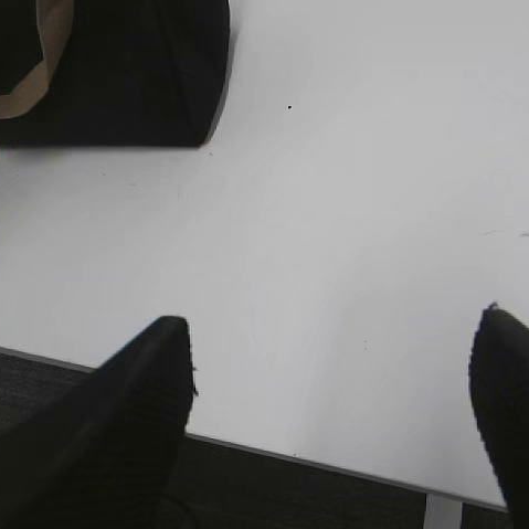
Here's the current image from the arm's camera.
the bag at <136, 78> lateral displacement ... 0.128 m left
